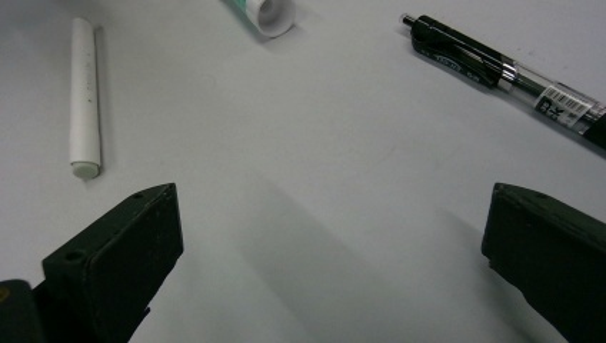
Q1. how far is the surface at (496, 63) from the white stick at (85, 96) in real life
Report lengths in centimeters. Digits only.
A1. 20.8

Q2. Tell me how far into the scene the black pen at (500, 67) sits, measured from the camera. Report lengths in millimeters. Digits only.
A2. 129

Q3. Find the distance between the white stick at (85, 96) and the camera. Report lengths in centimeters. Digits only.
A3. 17.3

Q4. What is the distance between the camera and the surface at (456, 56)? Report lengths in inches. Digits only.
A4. 5.5

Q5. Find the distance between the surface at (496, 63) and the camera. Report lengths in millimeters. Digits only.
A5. 130

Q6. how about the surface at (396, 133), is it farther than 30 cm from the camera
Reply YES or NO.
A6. NO

